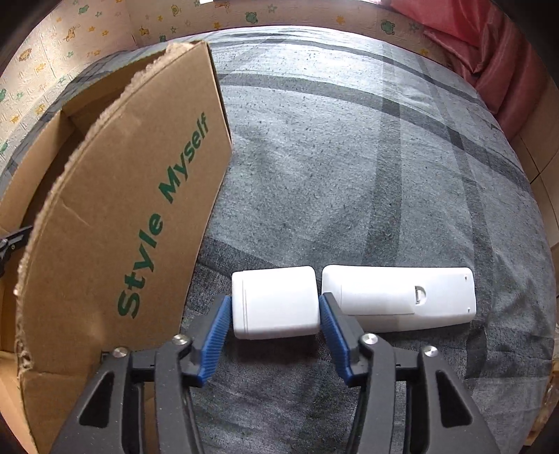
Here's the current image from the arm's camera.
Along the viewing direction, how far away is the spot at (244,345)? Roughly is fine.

13 centimetres

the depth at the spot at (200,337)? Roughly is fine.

8 centimetres

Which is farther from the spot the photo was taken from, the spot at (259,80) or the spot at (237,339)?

the spot at (259,80)

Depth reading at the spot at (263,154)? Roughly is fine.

19 centimetres

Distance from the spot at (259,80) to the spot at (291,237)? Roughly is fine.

29 centimetres

